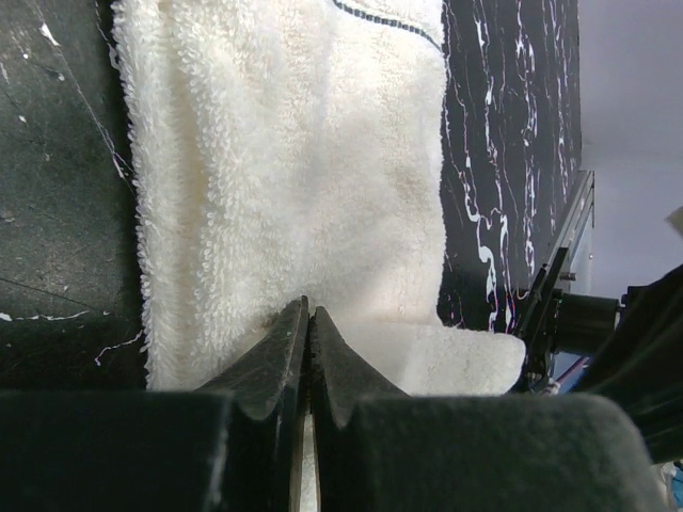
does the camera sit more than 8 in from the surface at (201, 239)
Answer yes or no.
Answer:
no
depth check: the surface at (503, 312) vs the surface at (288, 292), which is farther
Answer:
the surface at (503, 312)
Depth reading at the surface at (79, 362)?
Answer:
3.9 in
